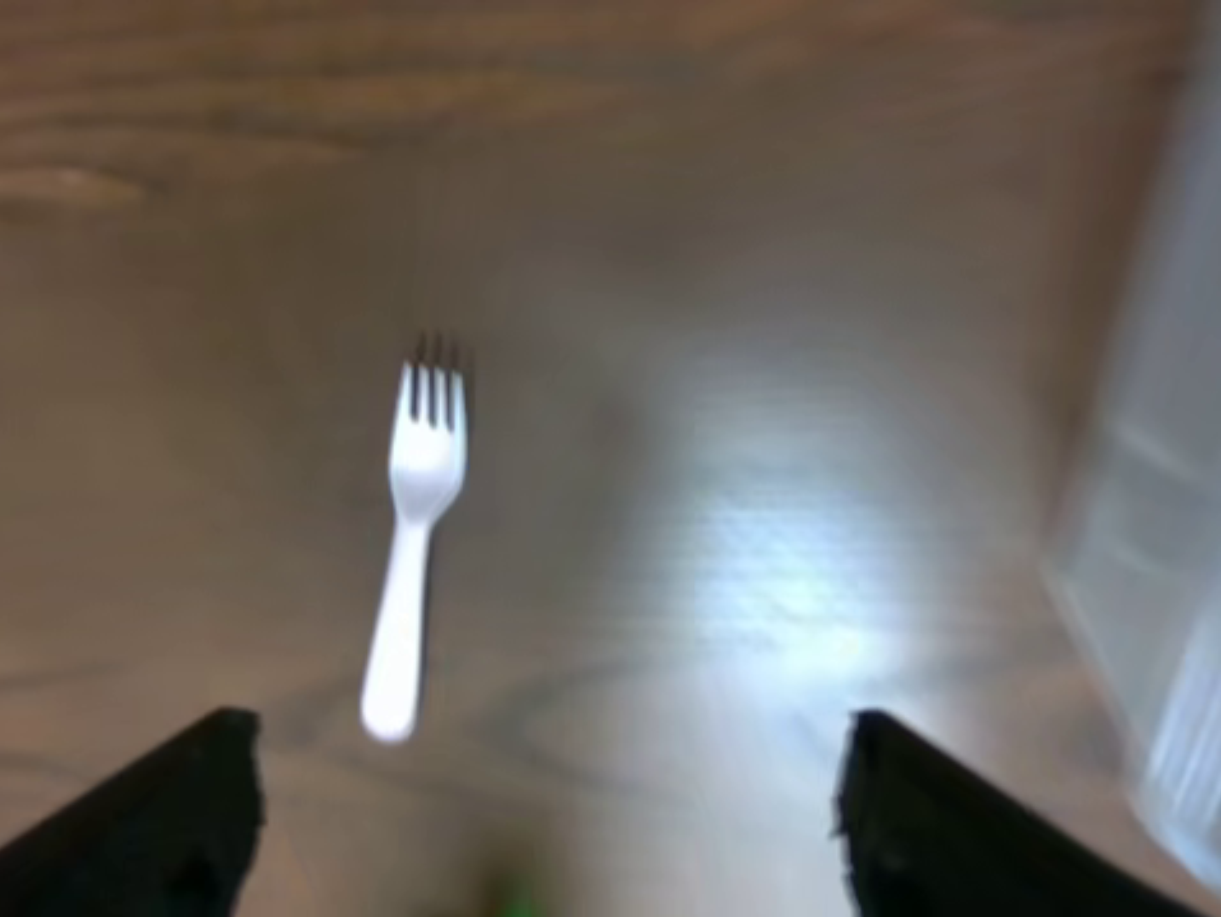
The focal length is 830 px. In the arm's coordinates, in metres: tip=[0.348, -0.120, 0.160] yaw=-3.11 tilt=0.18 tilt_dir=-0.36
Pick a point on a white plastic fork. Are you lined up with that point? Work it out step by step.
White plastic fork: at (432, 422)
Spot straight below the gripper: (632, 359)
Offset right in the picture ≈ -0.064 m
Offset up in the picture ≈ -0.025 m
Picture right, in the arm's axes = (cos(yaw), sin(yaw)) = (cos(-3.11), sin(-3.11)) = (-1.000, -0.032)
Picture up, in the arm's axes = (-sin(yaw), cos(yaw)) = (0.032, -1.000)
Move = offset right · picture right + offset up · picture up = -0.064 · (-1.000, -0.032) + (-0.025) · (0.032, -1.000) = (0.063, 0.027) m
Target = tip + move = (0.348, -0.120) + (0.063, 0.027) = (0.411, -0.093) m
Distance to move = √(0.063² + 0.027²) = 0.069 m
Lined up (within 0.02 m)? 0.069 ≥ 0.02, so no
